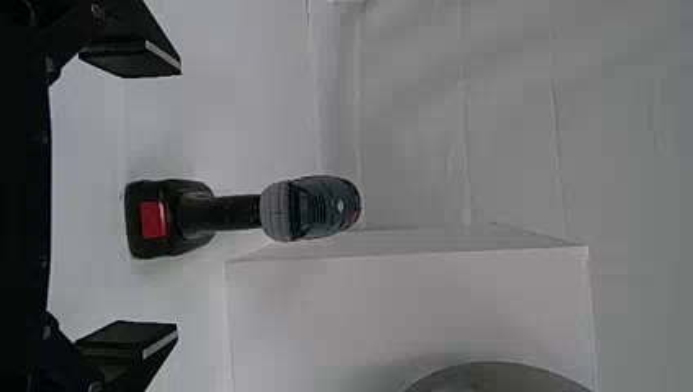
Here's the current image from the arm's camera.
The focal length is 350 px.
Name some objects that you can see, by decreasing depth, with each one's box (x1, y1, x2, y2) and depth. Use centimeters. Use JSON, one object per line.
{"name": "white box", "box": [227, 227, 595, 392], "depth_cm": 40.0}
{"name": "black cordless drill", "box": [124, 176, 361, 258], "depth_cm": 27.8}

